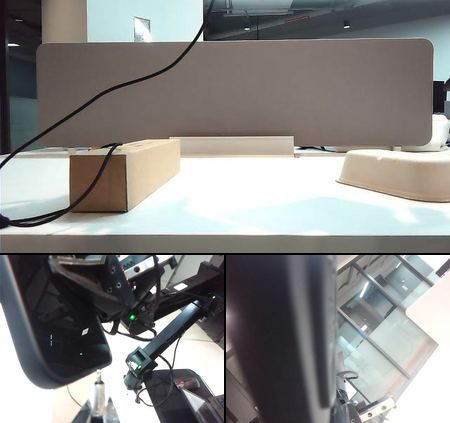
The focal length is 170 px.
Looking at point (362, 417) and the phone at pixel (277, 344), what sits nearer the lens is the phone at pixel (277, 344).
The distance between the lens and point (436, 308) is 802 mm.
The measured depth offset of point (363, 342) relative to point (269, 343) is 3514 mm.
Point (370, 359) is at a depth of 3509 mm.
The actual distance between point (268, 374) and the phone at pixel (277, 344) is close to 14 mm.
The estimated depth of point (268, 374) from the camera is 70 mm.
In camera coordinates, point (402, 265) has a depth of 3895 mm.
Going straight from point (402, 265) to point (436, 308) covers 3618 mm.
